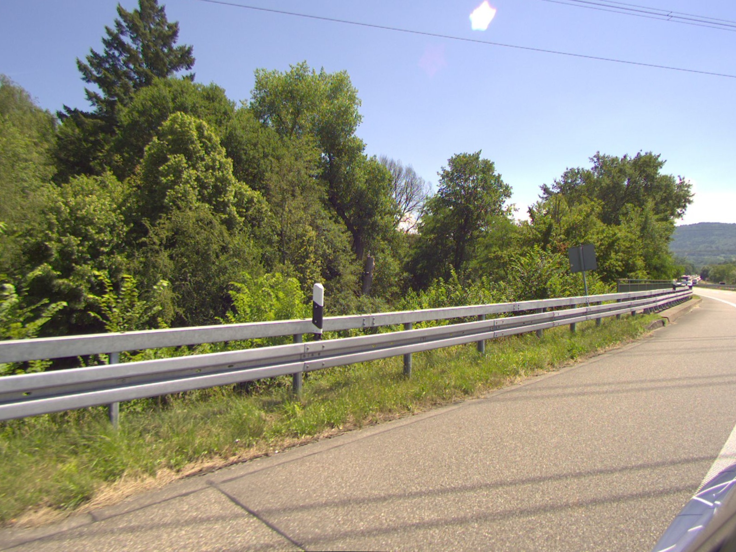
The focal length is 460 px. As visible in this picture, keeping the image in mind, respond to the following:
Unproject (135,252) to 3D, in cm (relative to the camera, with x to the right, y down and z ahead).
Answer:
(-1032, -99, 1970)

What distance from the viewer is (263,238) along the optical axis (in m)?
27.7

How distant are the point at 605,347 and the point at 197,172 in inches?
887

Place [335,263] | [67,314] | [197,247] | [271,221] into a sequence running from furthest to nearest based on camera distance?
[335,263], [271,221], [67,314], [197,247]

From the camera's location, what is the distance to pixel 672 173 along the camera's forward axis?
4958 centimetres

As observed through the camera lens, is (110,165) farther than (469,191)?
No

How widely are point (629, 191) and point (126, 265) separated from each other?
4861 centimetres

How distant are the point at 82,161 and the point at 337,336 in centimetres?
3777

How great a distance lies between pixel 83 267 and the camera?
20.7 m

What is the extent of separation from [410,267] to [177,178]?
33589 millimetres

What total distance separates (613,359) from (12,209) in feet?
88.2

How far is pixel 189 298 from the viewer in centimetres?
2336

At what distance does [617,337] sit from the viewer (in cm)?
1092

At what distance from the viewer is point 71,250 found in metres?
21.6

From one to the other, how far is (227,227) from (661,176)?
149 ft

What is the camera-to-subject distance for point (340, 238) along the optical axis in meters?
42.8

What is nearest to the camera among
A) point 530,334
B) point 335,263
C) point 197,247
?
point 530,334

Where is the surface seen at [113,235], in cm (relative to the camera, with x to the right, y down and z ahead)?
(-1323, -203, 2301)

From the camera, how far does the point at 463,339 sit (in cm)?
708

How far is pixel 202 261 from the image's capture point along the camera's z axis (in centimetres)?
2249

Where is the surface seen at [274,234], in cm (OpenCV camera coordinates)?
(-661, -281, 3189)

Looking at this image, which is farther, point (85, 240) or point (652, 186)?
point (652, 186)

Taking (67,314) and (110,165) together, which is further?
(110,165)
